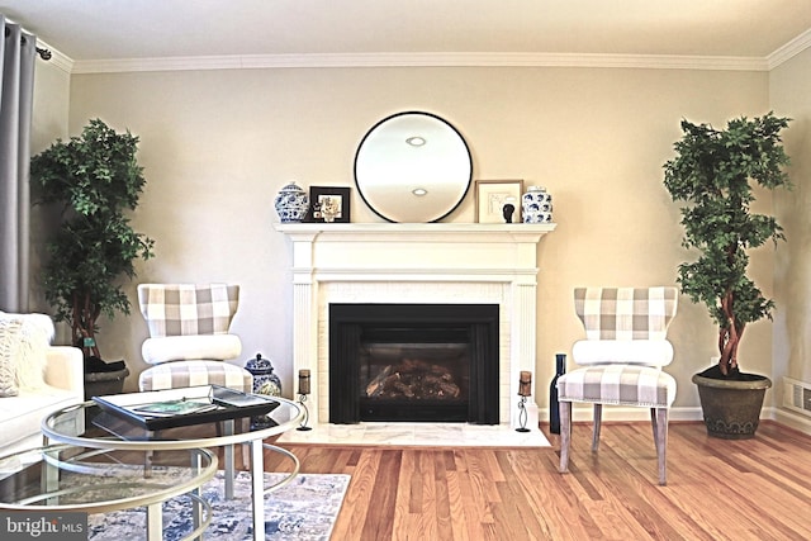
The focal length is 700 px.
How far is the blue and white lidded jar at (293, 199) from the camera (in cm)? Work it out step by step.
Endpoints: (291, 181), (291, 222)
Actual size ≈ 26.2 cm
Apparent size = 222 - 181 = 41 px
Depth = focal length × actual size / apparent size = 700 × 26.2 / 41 = 447.3 cm
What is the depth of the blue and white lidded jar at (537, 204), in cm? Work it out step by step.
Endpoints: (537, 186), (537, 223)
Actual size ≈ 23.7 cm
Apparent size = 223 - 186 = 37 px
Depth = focal length × actual size / apparent size = 700 × 23.7 / 37 = 448.4 cm
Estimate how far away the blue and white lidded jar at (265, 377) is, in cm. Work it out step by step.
Endpoints: (258, 352), (273, 396)
Actual size ≈ 28.7 cm
Apparent size = √((273 - 258)² + (396 - 352)²) = 46 px
Depth = focal length × actual size / apparent size = 700 × 28.7 / 46 = 436.7 cm
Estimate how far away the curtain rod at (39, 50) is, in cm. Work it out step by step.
Endpoints: (3, 29), (52, 54)
Actual size ≈ 34.1 cm
Apparent size = √((52 - 3)² + (54 - 29)²) = 55 px
Depth = focal length × actual size / apparent size = 700 × 34.1 / 55 = 434.0 cm
